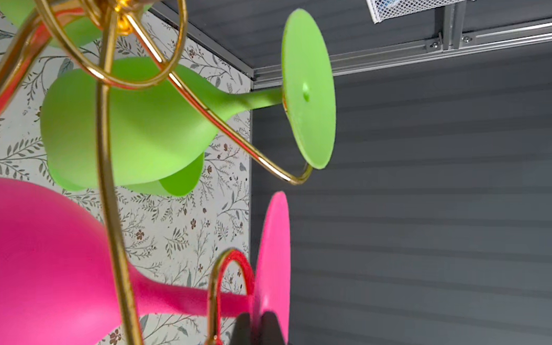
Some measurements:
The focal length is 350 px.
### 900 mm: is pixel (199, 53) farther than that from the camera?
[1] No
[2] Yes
[1]

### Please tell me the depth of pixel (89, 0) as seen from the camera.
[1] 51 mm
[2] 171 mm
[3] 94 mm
[3]

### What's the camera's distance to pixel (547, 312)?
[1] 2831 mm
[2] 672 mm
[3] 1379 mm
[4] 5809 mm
[2]

